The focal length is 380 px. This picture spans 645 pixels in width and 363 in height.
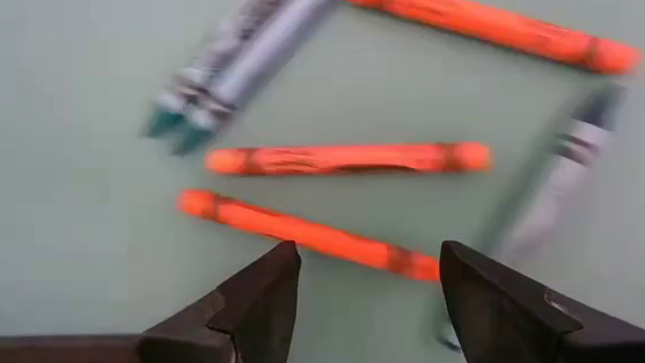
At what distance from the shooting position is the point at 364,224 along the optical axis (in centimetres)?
12.6

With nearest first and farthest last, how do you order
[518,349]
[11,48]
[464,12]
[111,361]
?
[111,361], [518,349], [464,12], [11,48]

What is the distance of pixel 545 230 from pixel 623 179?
29 mm

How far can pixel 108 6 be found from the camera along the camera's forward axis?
0.13 metres

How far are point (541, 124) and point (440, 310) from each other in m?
0.07

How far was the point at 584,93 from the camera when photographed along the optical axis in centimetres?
11.4

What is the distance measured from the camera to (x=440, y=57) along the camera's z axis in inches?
4.61

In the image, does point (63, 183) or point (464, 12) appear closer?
point (464, 12)

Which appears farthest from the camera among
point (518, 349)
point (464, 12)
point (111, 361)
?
point (464, 12)

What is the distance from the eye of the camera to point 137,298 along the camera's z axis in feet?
0.46

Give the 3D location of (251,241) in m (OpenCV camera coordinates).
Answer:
(-0.025, 0.021, 0.131)

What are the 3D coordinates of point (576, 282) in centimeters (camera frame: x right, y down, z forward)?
(8.6, 3.4, 12.2)

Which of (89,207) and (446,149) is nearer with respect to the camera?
(446,149)

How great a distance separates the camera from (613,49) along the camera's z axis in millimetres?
105

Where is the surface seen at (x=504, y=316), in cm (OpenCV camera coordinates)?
(3.5, 2.6, 7.1)

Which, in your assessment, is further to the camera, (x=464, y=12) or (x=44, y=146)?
(x=44, y=146)

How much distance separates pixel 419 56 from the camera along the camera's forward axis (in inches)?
4.63

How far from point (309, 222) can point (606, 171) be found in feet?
0.32

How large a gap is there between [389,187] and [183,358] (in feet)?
0.30

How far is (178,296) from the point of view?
5.39 inches

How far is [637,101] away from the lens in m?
0.11

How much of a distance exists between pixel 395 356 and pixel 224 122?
0.333 feet

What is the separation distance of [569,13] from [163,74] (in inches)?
5.08
